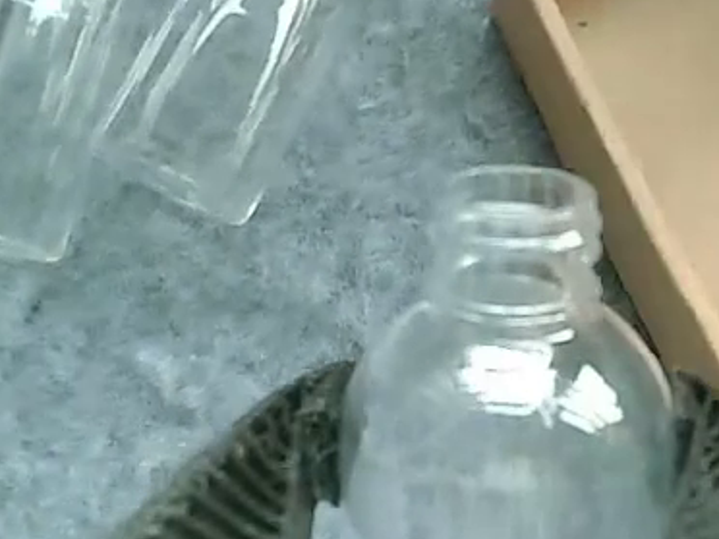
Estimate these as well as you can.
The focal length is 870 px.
The distance from the camera to the held bottle near (507, 425) comes out to eleven centimetres.
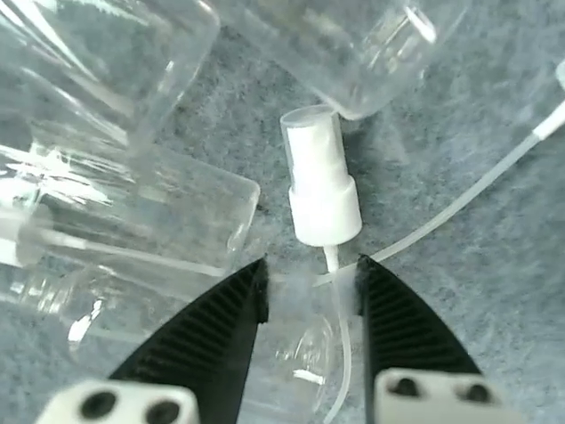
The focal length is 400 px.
The distance from the camera to the dip tube near (331, 258) comes out to fourteen centimetres.
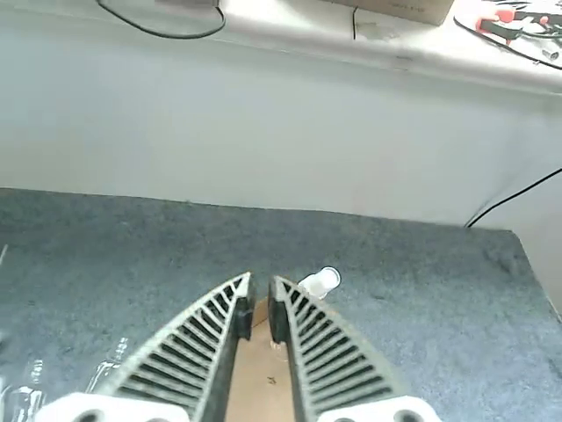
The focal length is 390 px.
The distance from the camera to the ledge near (289, 28) comes out to thirty-three centimetres.
